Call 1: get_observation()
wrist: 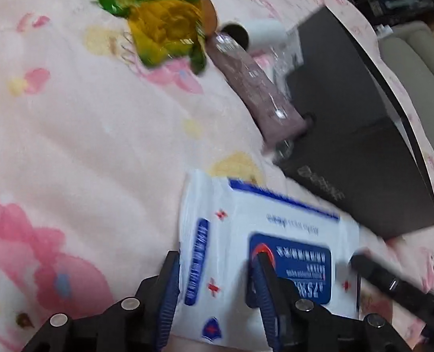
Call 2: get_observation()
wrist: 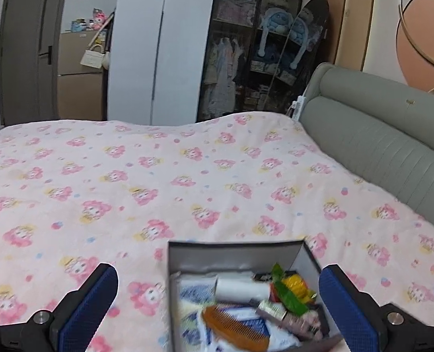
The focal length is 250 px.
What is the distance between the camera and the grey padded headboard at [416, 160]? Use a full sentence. Along the camera's viewing axis, the grey padded headboard at [416, 160] is 69 cm out.
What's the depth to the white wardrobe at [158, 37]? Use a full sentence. The distance between the camera and the white wardrobe at [158, 37] comes out to 171 cm.
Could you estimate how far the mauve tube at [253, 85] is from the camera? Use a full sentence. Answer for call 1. The depth of the mauve tube at [253, 85] is 21 cm.
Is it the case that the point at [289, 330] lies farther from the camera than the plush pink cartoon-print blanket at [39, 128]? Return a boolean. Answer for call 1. False
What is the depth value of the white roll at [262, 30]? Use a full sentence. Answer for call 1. The distance between the lens and the white roll at [262, 30] is 24 cm.
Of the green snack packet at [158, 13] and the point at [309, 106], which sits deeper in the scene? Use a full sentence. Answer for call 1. When the green snack packet at [158, 13] and the point at [309, 106] are compared by camera distance, the farther is the point at [309, 106].
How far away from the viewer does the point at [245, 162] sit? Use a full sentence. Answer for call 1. From where the picture was taken, the point at [245, 162] is about 18 cm away.
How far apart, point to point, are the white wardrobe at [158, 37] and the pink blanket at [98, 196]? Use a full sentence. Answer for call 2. A straight line from the white wardrobe at [158, 37] to the pink blanket at [98, 196] would be 157 cm long.
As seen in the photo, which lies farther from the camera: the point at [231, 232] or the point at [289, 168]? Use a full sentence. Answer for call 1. Of the point at [231, 232] and the point at [289, 168], the one farther from the camera is the point at [289, 168].
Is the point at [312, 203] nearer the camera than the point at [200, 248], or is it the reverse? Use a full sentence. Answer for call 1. Depth-wise, of the point at [312, 203] and the point at [200, 248], the nearer is the point at [200, 248].
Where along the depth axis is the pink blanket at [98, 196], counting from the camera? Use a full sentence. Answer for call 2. Relative to the camera, the pink blanket at [98, 196] sits at a depth of 68 cm.
